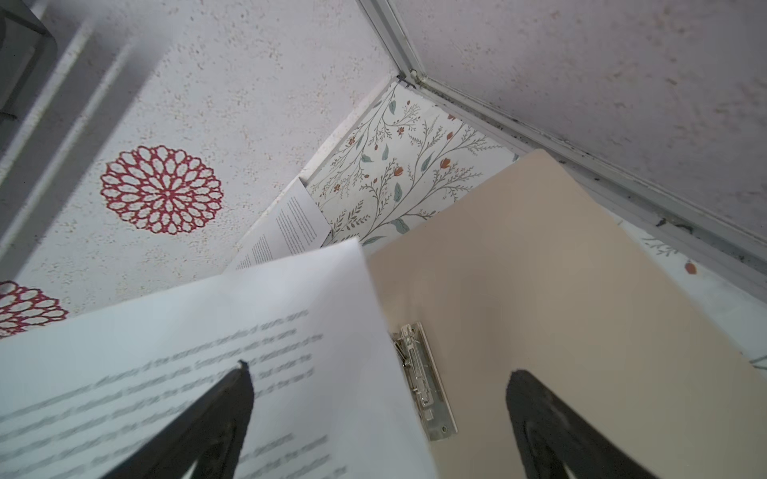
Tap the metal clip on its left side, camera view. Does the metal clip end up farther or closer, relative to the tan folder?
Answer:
Closer
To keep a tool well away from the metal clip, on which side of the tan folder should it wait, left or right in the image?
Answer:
Right
